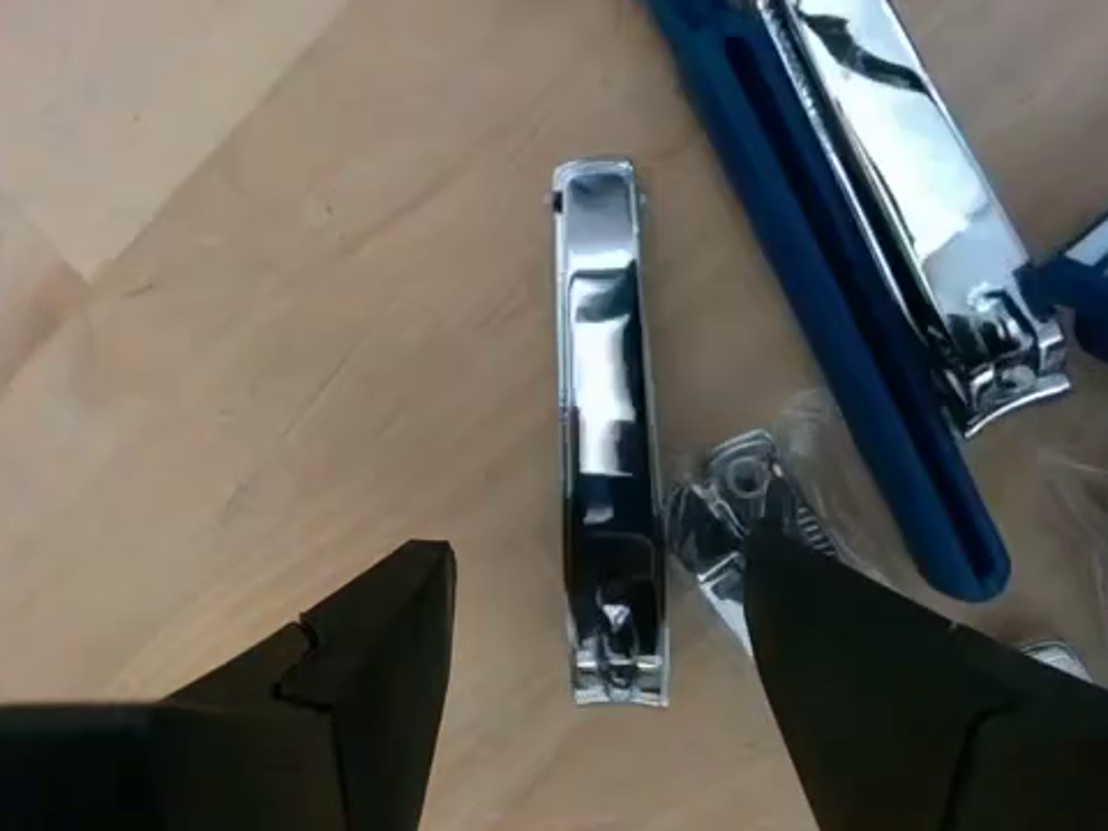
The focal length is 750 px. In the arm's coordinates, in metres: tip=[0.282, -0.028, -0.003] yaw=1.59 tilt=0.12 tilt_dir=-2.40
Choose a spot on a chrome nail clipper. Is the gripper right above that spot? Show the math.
Chrome nail clipper: pixel (605, 416)
Going straight down, the gripper lands at: (596, 553)
Error right in the image ≈ 0.000 m
Error up in the image ≈ 0.021 m
Image right, in the arm's axes = (cos(yaw), sin(yaw)) = (cos(1.59), sin(1.59)) = (-0.019, 1.000)
Image up, in the arm's axes = (-sin(yaw), cos(yaw)) = (-1.000, -0.019)
Move = error right × image right + error up × image up = 0.000 × (-0.019, 1.000) + 0.021 × (-1.000, -0.019) = (-0.021, 0.000) m
Goal = tip + move = (0.282, -0.028) + (-0.021, 0.000) = (0.261, -0.028) m
Length of the move = √((-0.021)² + 0.000²) = 0.021 m
Lined up (within 0.02 m)? 0.021 ≥ 0.02, so no
